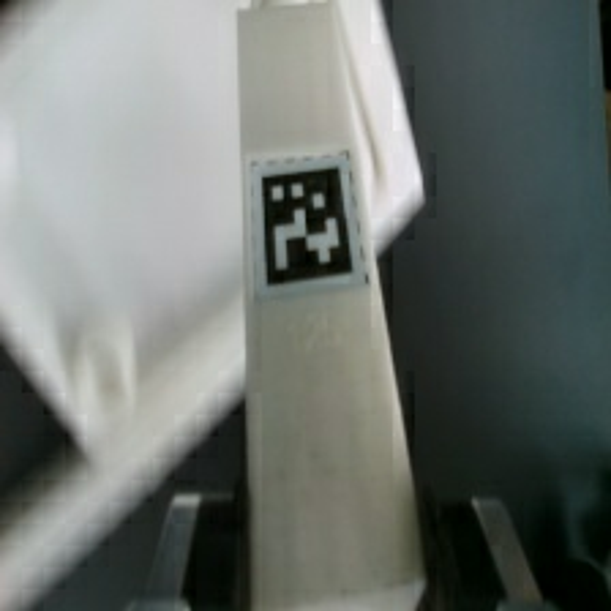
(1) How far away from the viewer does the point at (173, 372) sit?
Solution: 0.292 m
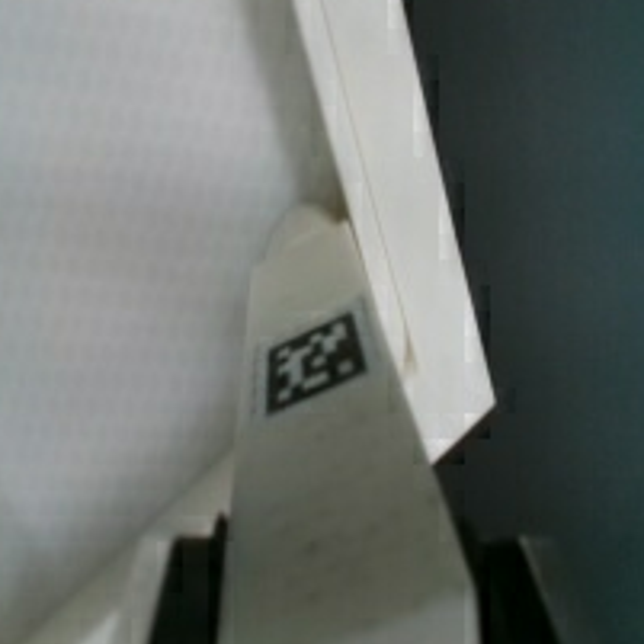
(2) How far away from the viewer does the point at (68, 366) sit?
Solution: 0.183 m
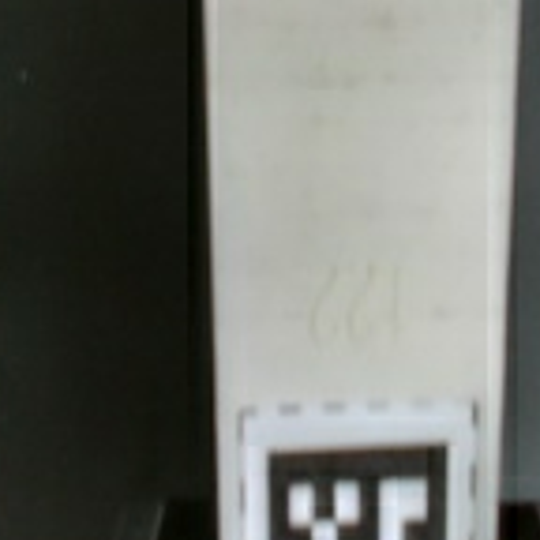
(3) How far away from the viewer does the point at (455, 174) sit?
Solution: 0.059 m
